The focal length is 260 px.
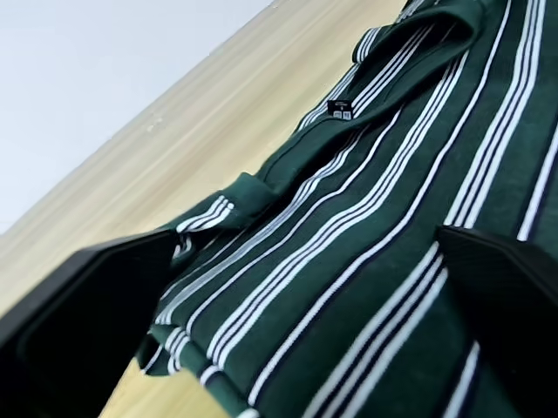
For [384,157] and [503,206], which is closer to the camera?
[503,206]

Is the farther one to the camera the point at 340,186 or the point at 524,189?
the point at 340,186

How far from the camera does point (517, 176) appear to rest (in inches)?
4.14

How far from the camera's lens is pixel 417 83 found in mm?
158

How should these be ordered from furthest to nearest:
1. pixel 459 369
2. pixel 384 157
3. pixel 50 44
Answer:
1. pixel 50 44
2. pixel 384 157
3. pixel 459 369

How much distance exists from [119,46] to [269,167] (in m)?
0.512

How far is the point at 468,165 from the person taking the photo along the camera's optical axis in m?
0.118

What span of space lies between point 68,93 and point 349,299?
0.612 metres

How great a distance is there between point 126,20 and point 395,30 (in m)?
0.515

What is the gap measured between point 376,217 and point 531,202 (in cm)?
5.5

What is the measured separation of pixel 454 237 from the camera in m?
0.071

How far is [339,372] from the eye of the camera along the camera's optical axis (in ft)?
0.280

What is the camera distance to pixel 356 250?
0.110m

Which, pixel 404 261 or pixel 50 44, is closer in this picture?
pixel 404 261

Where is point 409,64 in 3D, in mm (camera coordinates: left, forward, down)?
(-80, 171, -102)

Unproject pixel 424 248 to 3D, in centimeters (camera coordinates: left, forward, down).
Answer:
(-5.4, 10.3, 1.0)

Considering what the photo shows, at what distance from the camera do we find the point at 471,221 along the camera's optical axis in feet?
0.338

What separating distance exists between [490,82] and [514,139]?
4.5cm

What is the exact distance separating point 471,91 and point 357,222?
0.317 feet

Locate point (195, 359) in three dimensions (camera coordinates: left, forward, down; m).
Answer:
(0.036, 0.106, 0.055)

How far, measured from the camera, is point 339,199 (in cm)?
13.9

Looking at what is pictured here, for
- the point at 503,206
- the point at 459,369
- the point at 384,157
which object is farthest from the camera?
the point at 384,157

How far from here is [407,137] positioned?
5.63 inches
